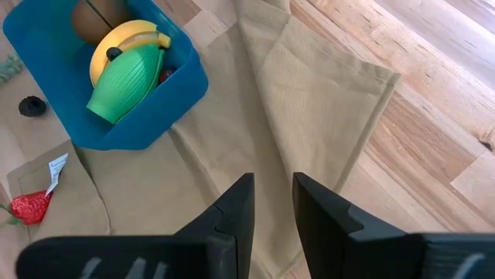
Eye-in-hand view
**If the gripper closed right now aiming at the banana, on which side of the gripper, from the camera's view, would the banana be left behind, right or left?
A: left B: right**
A

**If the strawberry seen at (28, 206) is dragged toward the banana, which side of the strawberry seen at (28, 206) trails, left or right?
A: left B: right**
A

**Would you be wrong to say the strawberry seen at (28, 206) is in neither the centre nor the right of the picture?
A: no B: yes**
A

